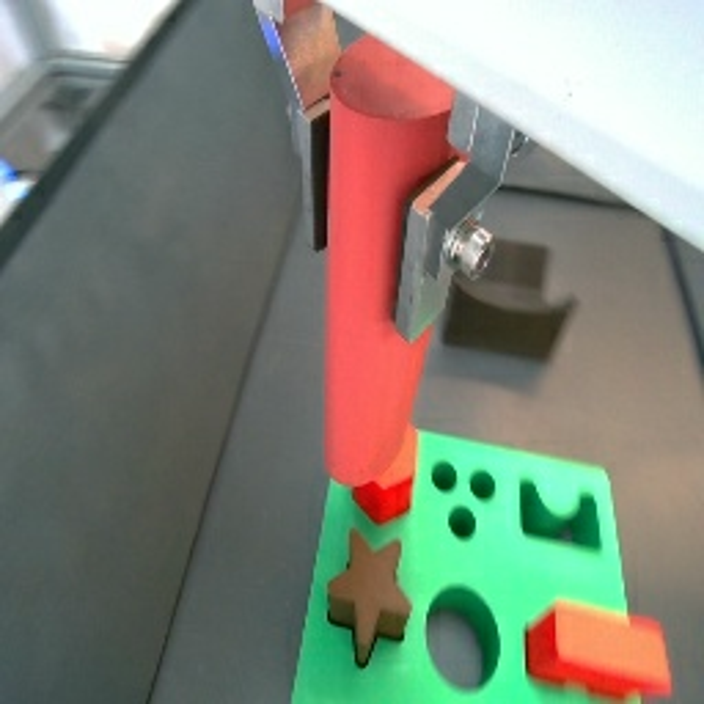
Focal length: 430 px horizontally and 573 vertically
Question: How much further from the camera does the spot at pixel (611, 424) appear to be than the spot at pixel (383, 617), in cm? Format: JSON
Answer: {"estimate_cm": 16.2}

Question: How much further from the camera does the spot at pixel (570, 191) appear to be than the spot at pixel (452, 600), in cm? Format: JSON
Answer: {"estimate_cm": 25.3}

Question: How much further from the camera does the spot at pixel (83, 133) appear to be than the spot at pixel (422, 48), in cm? Format: JSON
Answer: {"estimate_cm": 33.4}

Question: Taking depth into account, what's the distance between the spot at pixel (686, 477) and the spot at pixel (570, 191), in cm? Format: JSON
Answer: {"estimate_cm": 32.0}

Question: Distance of the spot at pixel (686, 477) from the lens, in cm? Format: JSON
Answer: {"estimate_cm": 41.1}

